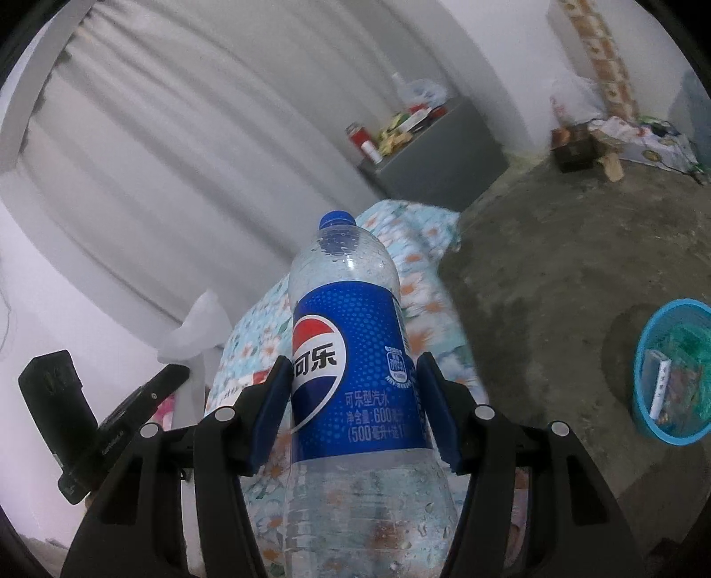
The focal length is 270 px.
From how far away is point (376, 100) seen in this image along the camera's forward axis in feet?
3.492

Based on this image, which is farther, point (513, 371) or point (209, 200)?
point (209, 200)

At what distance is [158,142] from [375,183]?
107.9 cm

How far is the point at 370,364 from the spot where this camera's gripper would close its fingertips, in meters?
0.033

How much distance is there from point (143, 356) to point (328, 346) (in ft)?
5.722

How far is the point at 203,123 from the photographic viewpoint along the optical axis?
899 mm

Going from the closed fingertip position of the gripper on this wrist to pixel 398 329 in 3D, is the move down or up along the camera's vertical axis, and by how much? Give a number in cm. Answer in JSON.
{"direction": "up", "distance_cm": 2.3}

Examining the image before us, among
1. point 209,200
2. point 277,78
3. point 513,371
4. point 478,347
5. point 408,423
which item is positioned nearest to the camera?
point 408,423

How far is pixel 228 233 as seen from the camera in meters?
1.255

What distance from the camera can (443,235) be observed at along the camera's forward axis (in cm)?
61.1

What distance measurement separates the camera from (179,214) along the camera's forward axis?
3.740 feet

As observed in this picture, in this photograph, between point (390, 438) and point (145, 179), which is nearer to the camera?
point (390, 438)

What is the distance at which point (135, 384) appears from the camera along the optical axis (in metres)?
1.252

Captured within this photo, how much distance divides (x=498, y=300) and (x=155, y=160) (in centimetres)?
157.9

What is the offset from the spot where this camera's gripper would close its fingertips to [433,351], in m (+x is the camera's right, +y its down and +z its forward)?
(0.080, 0.018, 0.138)

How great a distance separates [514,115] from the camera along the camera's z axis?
830 mm

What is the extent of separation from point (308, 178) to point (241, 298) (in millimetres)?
781

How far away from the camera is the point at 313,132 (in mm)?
1000

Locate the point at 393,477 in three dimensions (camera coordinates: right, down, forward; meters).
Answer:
(0.012, 0.057, 0.072)

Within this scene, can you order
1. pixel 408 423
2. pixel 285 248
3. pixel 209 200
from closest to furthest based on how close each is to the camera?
1. pixel 408 423
2. pixel 209 200
3. pixel 285 248

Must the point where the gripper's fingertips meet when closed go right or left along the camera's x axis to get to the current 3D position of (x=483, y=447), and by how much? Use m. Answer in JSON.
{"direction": "right", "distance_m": 0.035}

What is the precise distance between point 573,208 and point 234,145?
1.381 meters

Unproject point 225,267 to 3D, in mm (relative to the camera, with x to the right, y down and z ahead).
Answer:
(-693, -159, 1360)

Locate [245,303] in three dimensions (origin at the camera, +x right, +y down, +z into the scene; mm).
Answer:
(-632, 38, 1503)

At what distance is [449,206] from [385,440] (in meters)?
1.151

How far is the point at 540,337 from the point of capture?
609 millimetres

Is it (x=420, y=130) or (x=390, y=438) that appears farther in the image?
(x=420, y=130)
